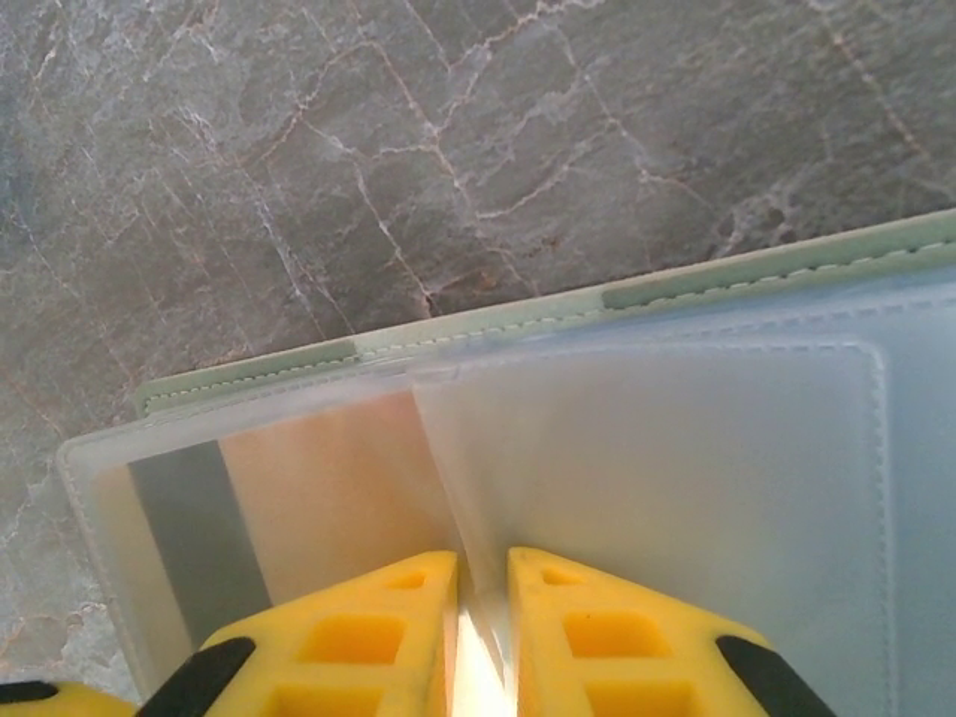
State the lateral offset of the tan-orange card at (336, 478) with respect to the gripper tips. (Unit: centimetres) 2.5 centimeters left
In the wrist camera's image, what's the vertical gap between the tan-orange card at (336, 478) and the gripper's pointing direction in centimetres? 1.2 centimeters up
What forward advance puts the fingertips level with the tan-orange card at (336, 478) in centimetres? approx. 0.9 centimeters
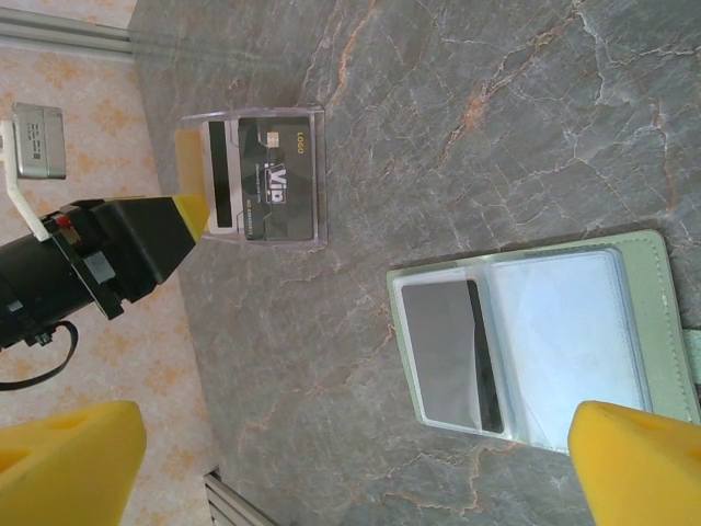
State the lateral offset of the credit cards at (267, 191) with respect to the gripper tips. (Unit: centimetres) 6.8 centimeters left
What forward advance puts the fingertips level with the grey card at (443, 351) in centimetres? approx. 13.6 centimeters
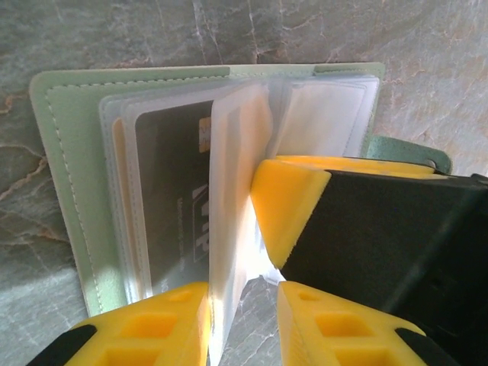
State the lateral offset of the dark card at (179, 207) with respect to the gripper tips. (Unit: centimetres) 2.3 centimeters left
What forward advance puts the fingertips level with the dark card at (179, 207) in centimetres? approx. 2.1 centimeters
